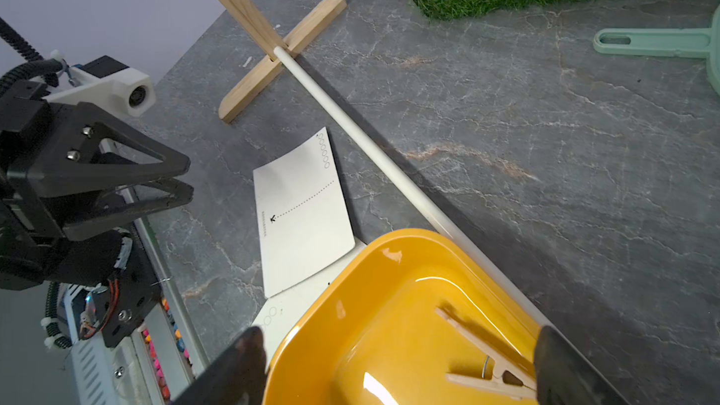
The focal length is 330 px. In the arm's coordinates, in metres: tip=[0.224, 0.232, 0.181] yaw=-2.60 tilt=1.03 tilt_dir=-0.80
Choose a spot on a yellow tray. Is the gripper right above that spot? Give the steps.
Yellow tray: at (361, 401)
Going straight down, the gripper lands at: (483, 359)
Error right in the image ≈ -0.090 m
Error up in the image ≈ -0.024 m
Image right, in the arm's axes = (cos(yaw), sin(yaw)) = (cos(-2.60), sin(-2.60)) = (-0.857, -0.516)
Image up, in the arm's axes = (-sin(yaw), cos(yaw)) = (0.516, -0.857)
Move = error right · image right + error up · image up = -0.090 · (-0.857, -0.516) + (-0.024) · (0.516, -0.857) = (0.065, 0.067) m
New position = tip + move = (0.224, 0.232) + (0.065, 0.067) = (0.289, 0.299) m
Distance to move = √(0.065² + 0.067²) = 0.093 m
Lined up (within 0.02 m)? 0.093 ≥ 0.02, so no
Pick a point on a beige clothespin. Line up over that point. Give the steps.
Beige clothespin: at (494, 384)
Going straight down, the gripper lands at: (483, 359)
Error right in the image ≈ 0.006 m
Error up in the image ≈ -0.013 m
Image right, in the arm's axes = (cos(yaw), sin(yaw)) = (cos(-2.60), sin(-2.60)) = (-0.857, -0.516)
Image up, in the arm's axes = (-sin(yaw), cos(yaw)) = (0.516, -0.857)
Move = error right · image right + error up · image up = 0.006 · (-0.857, -0.516) + (-0.013) · (0.516, -0.857) = (-0.012, 0.008) m
New position = tip + move = (0.224, 0.232) + (-0.012, 0.008) = (0.212, 0.240) m
Distance to move = √((-0.012)² + 0.008²) = 0.014 m
Lined up before the move (within 0.02 m)? 0.014 < 0.02, so yes
